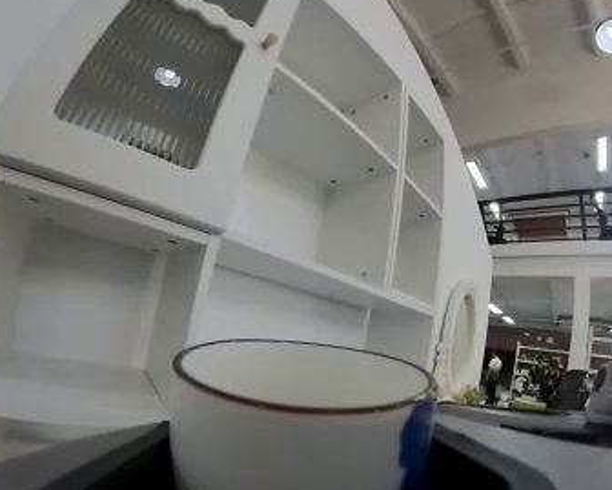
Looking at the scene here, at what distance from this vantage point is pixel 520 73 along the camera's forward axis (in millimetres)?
4768

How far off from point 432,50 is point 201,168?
7.241 metres

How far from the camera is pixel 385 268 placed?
24.21 inches

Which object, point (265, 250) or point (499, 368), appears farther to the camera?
point (499, 368)

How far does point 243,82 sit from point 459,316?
1.833 metres

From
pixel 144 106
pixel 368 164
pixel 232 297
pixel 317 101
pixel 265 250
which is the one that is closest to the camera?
pixel 144 106

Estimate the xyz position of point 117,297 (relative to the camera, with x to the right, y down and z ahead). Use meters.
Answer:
(-0.354, 0.089, 0.449)

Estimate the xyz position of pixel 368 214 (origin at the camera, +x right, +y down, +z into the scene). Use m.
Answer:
(0.161, -0.082, 0.709)

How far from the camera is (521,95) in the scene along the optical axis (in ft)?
15.349

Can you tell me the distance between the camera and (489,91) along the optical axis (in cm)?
520.6

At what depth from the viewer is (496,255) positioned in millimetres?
3976

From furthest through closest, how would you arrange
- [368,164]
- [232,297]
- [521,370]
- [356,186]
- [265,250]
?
[521,370] → [356,186] → [368,164] → [232,297] → [265,250]

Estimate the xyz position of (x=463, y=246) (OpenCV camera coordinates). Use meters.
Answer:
(1.097, -0.013, 1.796)

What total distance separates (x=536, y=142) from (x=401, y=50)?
213.71 inches

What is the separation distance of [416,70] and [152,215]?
1.868 metres

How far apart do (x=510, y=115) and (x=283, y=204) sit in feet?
20.961

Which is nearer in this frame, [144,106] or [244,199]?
[144,106]

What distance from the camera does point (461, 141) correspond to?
5.401 m

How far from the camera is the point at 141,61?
30.0cm

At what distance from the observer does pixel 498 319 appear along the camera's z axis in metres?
6.318

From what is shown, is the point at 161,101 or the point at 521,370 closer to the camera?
the point at 161,101

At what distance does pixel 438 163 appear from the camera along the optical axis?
941 millimetres

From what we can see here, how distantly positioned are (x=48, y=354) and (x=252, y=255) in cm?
41.4
